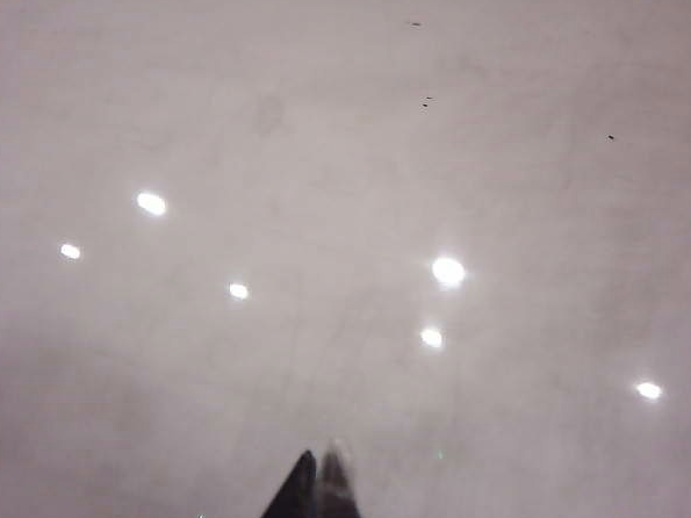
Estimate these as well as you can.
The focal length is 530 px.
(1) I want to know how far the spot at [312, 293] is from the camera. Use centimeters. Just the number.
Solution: 30.7
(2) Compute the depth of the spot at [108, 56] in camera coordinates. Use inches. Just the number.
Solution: 15.4
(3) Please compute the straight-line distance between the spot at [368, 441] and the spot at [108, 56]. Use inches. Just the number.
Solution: 12.8
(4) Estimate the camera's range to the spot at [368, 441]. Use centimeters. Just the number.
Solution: 27.4
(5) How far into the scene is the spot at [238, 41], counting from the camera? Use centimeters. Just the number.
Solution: 38.7
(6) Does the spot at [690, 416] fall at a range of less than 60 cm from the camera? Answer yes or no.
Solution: Yes.
